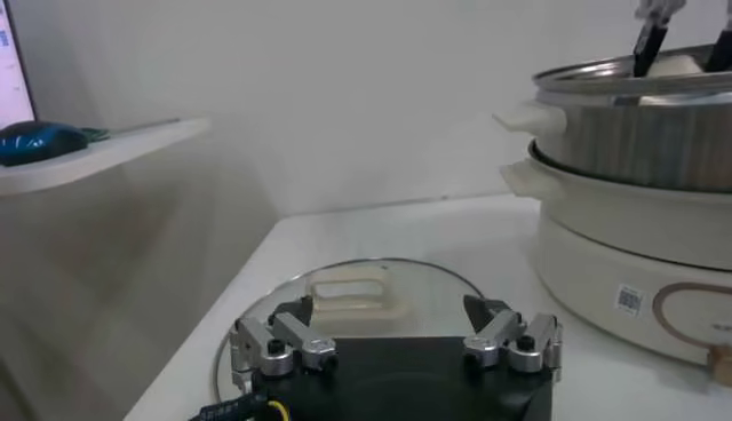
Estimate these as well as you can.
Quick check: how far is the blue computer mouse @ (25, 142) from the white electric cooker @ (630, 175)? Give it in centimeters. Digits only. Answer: 53.4
